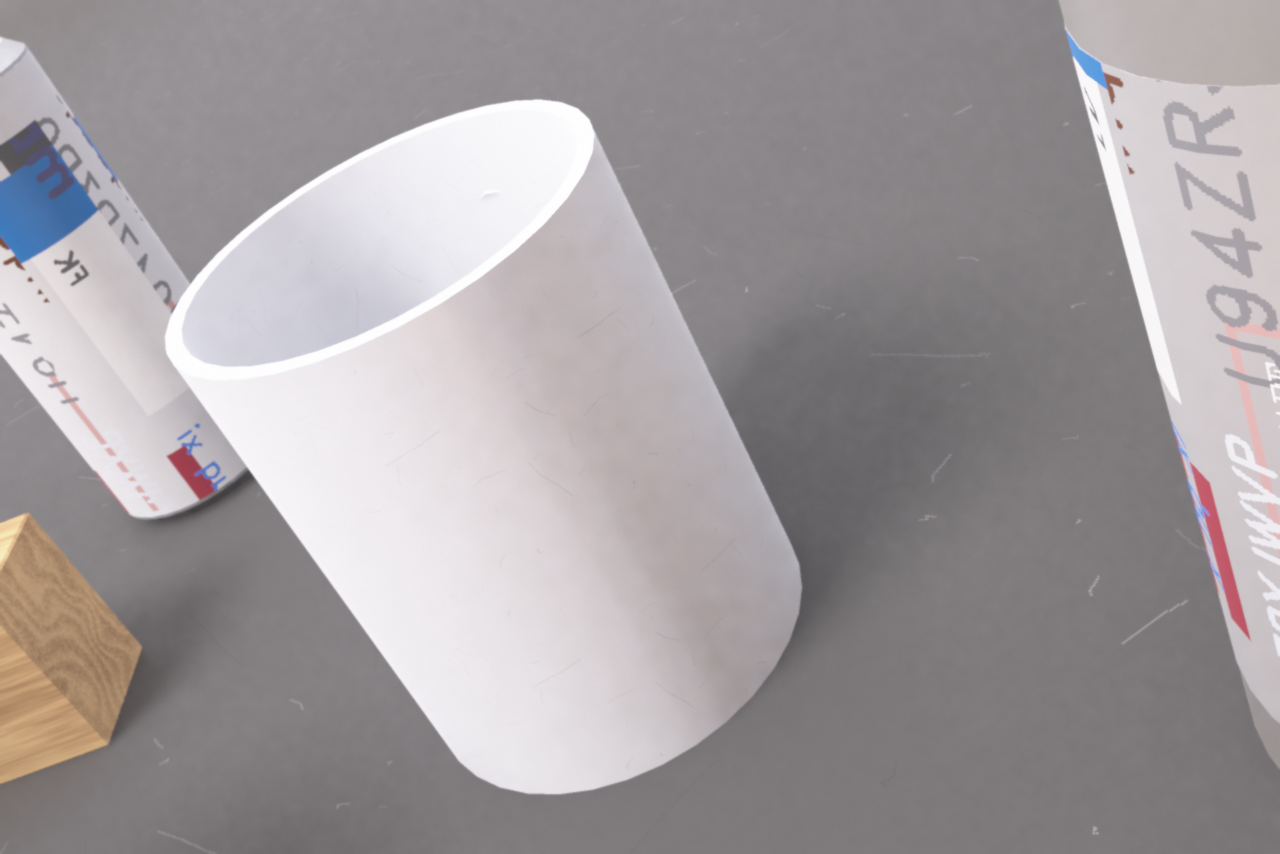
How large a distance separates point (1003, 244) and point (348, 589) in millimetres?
191

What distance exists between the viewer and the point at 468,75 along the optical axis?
0.649 metres

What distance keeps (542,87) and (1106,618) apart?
398 mm

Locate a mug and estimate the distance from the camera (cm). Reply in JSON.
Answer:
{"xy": [501, 446], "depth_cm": 23.5}

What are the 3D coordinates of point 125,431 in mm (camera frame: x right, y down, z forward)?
(-143, 1, 409)

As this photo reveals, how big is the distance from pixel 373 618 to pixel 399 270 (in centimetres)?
7.5

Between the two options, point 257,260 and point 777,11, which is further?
point 777,11

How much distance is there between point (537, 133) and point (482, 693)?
10.4cm

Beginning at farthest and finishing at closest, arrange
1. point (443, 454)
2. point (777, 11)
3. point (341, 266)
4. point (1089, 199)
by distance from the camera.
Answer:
1. point (777, 11)
2. point (1089, 199)
3. point (341, 266)
4. point (443, 454)

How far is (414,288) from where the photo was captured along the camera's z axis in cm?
30.3

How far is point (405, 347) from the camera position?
0.730 feet

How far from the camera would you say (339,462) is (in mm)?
235

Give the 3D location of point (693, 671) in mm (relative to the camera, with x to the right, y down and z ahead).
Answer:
(10, 45, 269)

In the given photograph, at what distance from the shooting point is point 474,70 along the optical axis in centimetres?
65.1

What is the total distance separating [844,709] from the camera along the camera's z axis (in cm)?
26.7

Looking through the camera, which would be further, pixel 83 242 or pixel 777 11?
pixel 777 11

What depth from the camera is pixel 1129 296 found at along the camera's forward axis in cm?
32.8

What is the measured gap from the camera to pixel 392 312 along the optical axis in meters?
0.304
